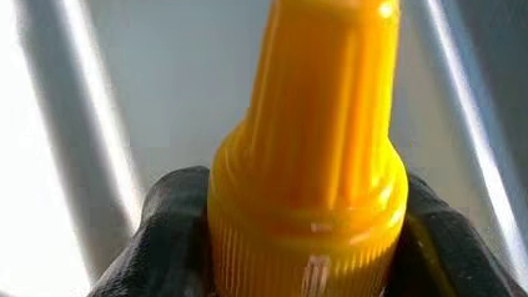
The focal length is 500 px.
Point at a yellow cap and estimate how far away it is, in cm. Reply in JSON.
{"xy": [308, 191], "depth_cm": 6.1}
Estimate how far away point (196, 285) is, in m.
0.06
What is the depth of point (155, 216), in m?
0.07
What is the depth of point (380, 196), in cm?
6.4
